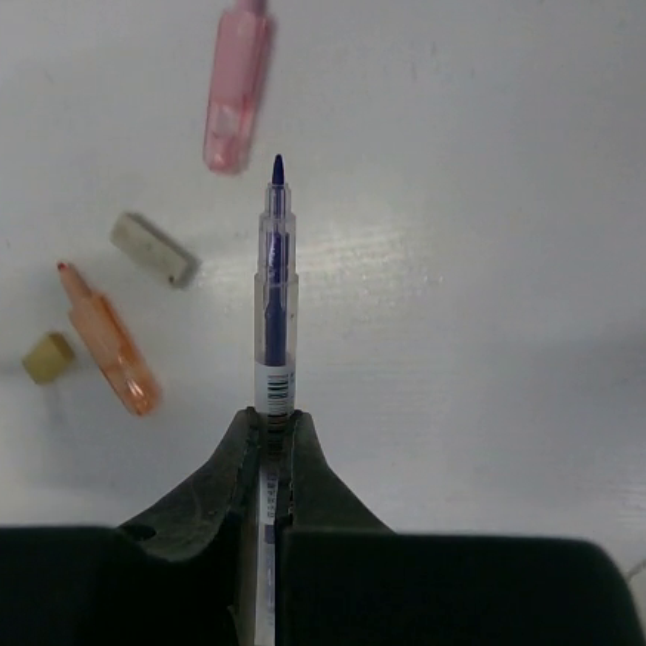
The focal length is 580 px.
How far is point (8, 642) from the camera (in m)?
0.031
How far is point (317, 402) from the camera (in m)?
0.332
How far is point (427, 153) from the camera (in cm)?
29.0
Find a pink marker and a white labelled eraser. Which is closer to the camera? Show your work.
Pink marker: pixel (244, 36), depth ~ 30.5 cm
White labelled eraser: pixel (153, 250), depth ~ 34.4 cm
Compare the depths: 30.5 < 34.4
Closer: pink marker
